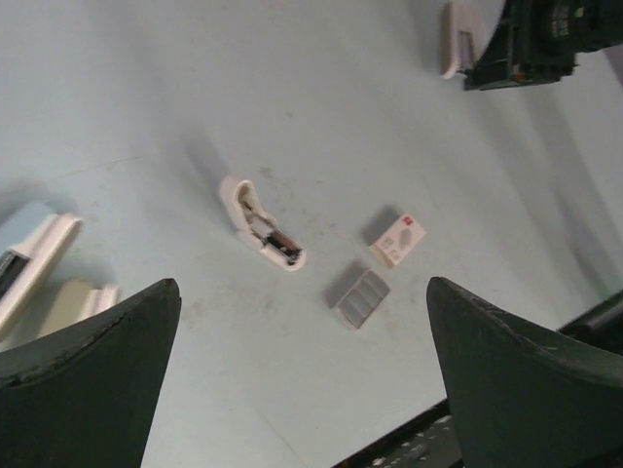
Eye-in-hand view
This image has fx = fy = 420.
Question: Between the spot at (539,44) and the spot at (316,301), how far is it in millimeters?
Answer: 326 mm

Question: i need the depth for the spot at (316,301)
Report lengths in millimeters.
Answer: 388 mm

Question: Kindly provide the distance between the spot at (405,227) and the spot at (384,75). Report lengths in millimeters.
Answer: 188 mm

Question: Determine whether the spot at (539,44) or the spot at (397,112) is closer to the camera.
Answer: The spot at (539,44)

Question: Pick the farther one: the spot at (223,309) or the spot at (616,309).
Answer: The spot at (616,309)

